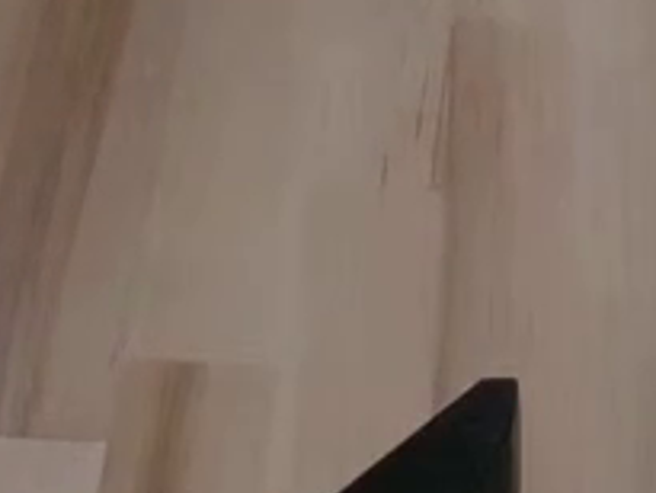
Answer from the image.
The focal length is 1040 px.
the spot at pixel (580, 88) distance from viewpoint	14.7 inches
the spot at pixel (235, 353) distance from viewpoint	13.1 inches
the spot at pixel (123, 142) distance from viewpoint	14.3 inches
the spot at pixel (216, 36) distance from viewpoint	15.0 inches
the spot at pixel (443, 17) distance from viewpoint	15.2 inches
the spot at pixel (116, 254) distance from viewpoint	13.6 inches
